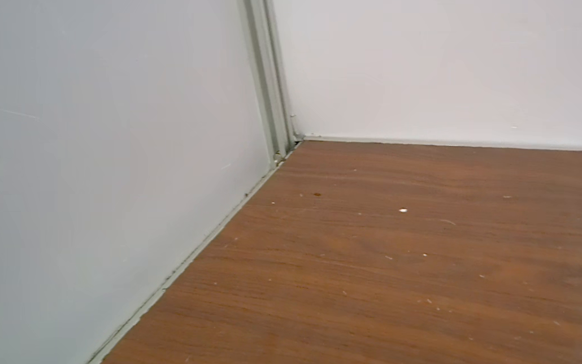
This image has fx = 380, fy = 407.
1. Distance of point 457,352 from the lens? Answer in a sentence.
Point 457,352 sits 21.1 centimetres from the camera.
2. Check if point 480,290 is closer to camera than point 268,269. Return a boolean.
true
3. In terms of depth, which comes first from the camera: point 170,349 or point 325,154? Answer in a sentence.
For point 170,349 versus point 325,154, closer to the camera is point 170,349.
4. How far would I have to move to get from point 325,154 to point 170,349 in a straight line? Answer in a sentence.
distance from point 325,154 to point 170,349 is roughly 27.6 centimetres
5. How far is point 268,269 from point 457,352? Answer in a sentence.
The segment joining point 268,269 and point 457,352 has a length of 15.9 centimetres.
